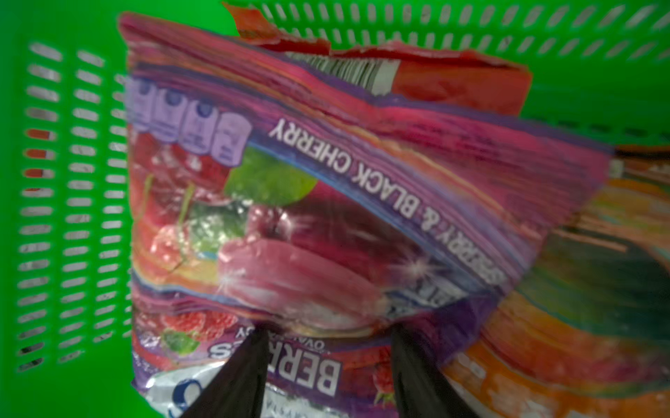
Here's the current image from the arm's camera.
(1) Should the end effector go left or right so it's aligned with the green basket located at (594, 49)?
Solution: right
(2) Along the gripper's pointing direction, how far is the fingertip plane from the green basket located at (594, 49)?
Solution: 3.5 cm
(3) in my own camera frame should I move up or down so I'm pointing straight at the green basket located at (594, 49)
Solution: up
